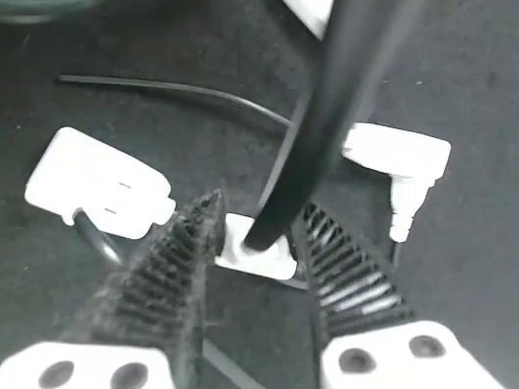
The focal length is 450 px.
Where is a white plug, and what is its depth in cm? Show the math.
Pixel: (80, 174)
Opposite edges: (90, 218), (122, 152)
Size in pixels = sqrt((122 - 90)^2 + (218 - 152)^2) = 73 px
Physical size: about 2.9 cm
Distance = focal length * physical size / size in pixels = 450 * 2.9 / 73 = 17.9 cm
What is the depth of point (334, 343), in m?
0.08
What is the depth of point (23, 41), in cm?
17.5
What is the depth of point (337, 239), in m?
0.11
